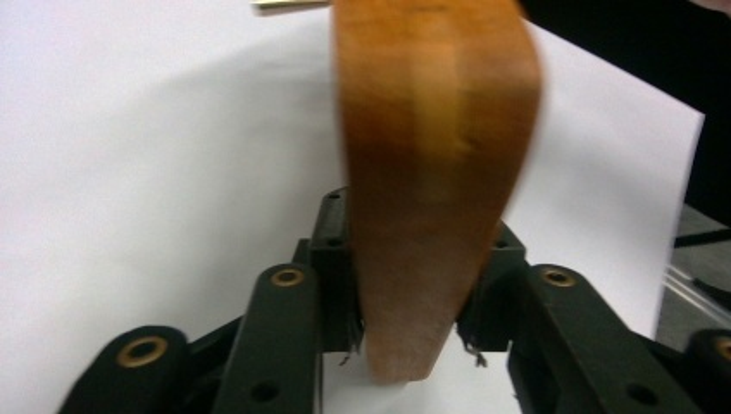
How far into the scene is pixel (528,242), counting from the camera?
Approx. 18.1 cm.

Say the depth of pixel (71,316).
Approx. 12.2 cm.

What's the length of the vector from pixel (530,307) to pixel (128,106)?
Approx. 19.6 cm.

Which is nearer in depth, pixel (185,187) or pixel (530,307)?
Pixel (530,307).

